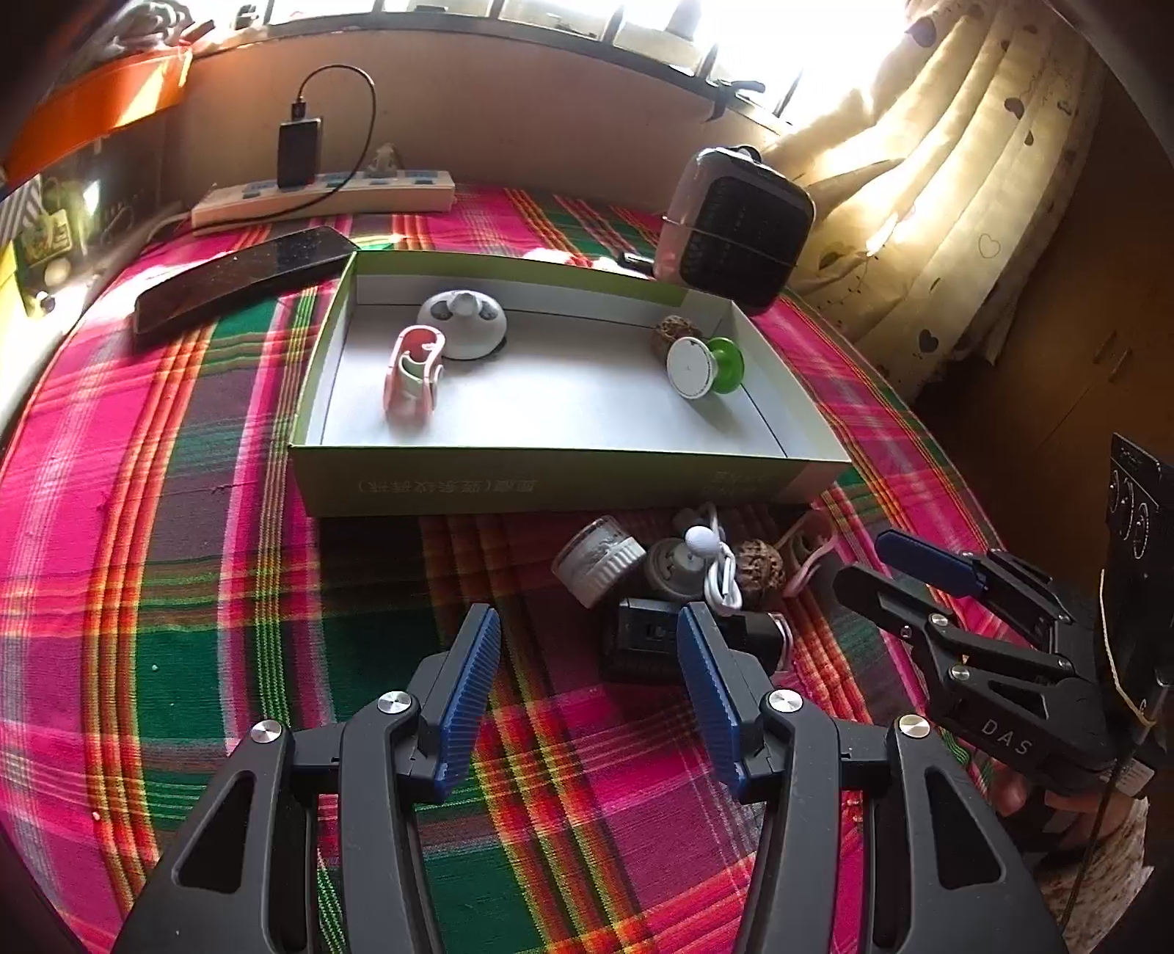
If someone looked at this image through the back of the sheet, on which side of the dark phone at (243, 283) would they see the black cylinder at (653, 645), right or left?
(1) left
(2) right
1

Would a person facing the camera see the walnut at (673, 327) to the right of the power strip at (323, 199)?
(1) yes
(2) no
2

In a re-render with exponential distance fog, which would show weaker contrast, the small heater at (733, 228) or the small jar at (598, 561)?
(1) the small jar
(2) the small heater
2

